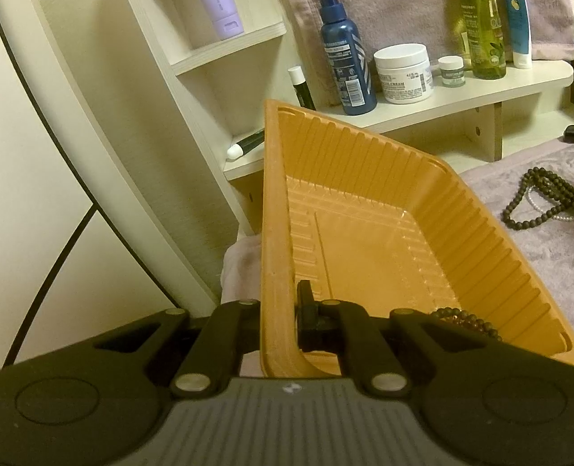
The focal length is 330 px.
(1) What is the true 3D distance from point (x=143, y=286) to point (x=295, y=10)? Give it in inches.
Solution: roughly 17.6 inches
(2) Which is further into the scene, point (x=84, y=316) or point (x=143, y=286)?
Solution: point (x=143, y=286)
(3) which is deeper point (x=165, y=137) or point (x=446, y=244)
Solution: point (x=165, y=137)
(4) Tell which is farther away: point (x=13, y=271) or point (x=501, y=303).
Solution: point (x=13, y=271)
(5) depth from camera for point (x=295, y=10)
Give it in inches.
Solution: roughly 12.5 inches
